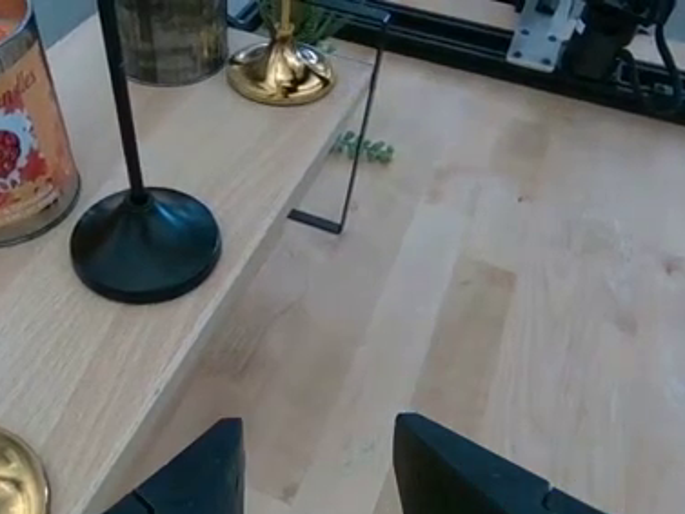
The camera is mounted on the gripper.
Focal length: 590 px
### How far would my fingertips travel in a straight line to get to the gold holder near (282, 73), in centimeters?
29.5

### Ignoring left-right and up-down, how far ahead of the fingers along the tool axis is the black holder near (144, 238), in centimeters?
15.4

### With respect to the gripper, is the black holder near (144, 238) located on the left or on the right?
left

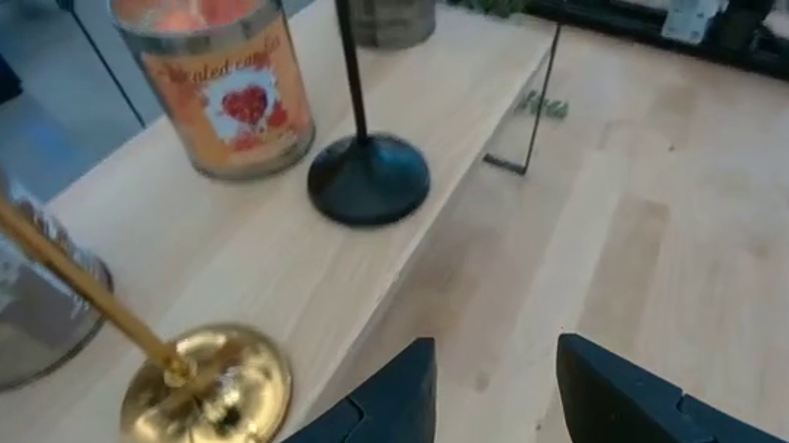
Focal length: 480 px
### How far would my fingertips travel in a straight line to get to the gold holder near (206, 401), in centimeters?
12.4

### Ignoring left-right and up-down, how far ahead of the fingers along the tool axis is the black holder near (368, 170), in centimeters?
15.5

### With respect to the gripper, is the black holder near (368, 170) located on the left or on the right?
left

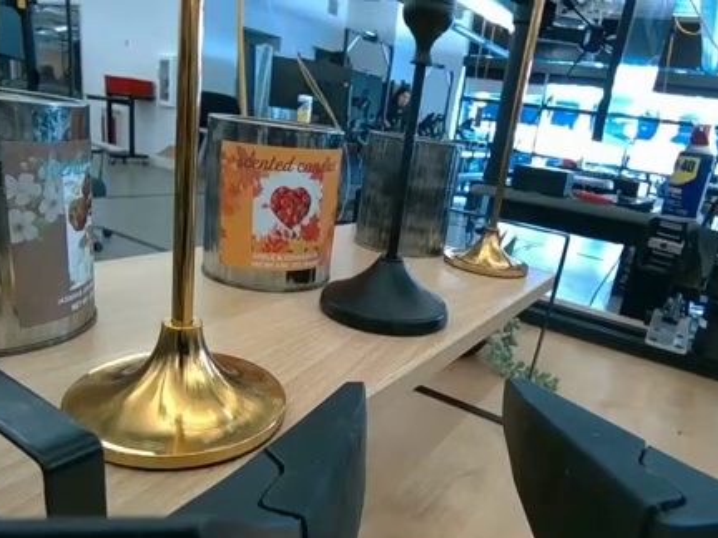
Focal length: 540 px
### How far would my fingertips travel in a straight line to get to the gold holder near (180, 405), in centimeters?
7.6

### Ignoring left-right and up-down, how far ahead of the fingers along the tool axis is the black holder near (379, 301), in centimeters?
15.4

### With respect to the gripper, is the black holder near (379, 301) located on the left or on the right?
left

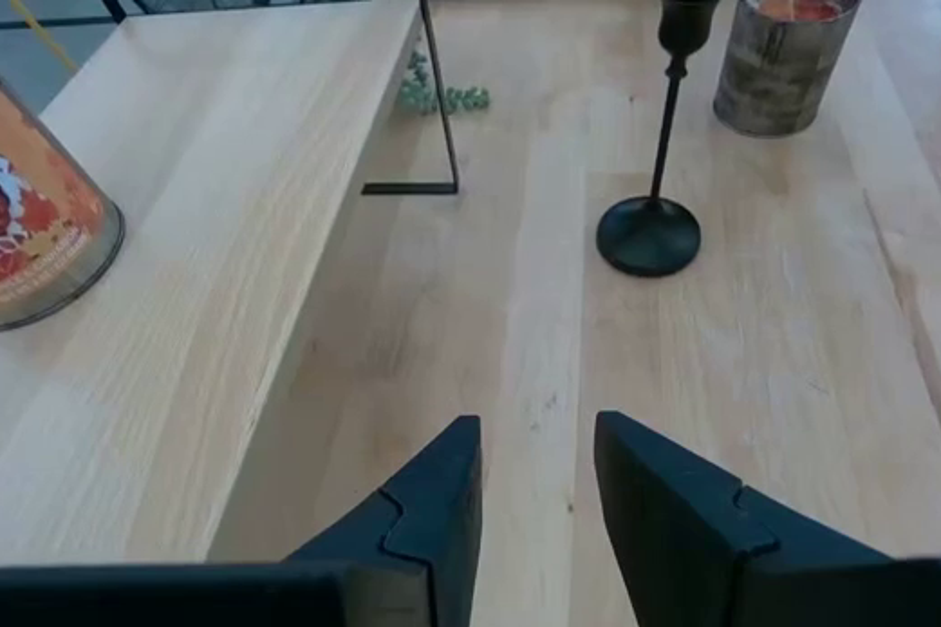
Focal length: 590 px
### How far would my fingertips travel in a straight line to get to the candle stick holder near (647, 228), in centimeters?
31.3

